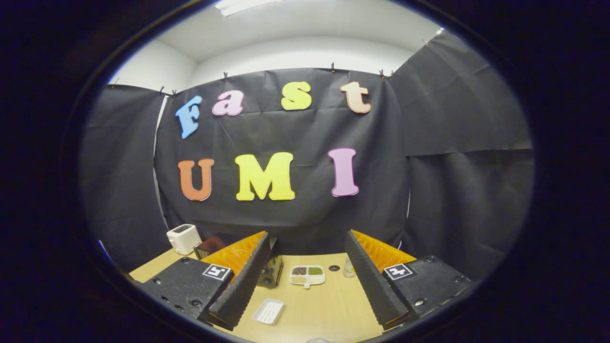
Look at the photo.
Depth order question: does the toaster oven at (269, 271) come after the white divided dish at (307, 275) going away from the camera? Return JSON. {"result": false}
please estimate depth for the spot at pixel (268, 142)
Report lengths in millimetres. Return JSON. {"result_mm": 832}
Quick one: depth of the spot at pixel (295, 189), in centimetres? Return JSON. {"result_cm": 83.3}
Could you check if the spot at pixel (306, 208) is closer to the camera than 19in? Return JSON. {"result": false}
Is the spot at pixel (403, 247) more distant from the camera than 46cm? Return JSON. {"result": true}
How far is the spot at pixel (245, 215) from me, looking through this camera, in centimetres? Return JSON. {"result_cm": 81.2}
